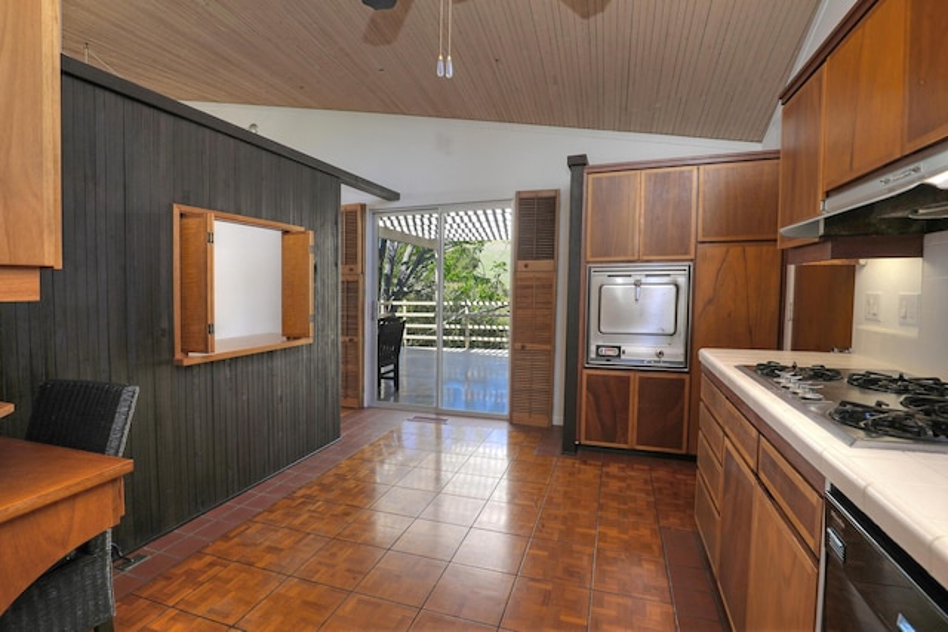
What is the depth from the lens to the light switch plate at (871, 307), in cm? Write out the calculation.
Edge pixels: (872, 292), (872, 322)
Physical size across the line of sight ≈ 14.6 cm
Size in pixels = 322 - 292 = 30 px
Focal length ≈ 460 px
Depth = focal length · physical size / size in pixels = 460 · 14.6 / 30 = 223.9 cm
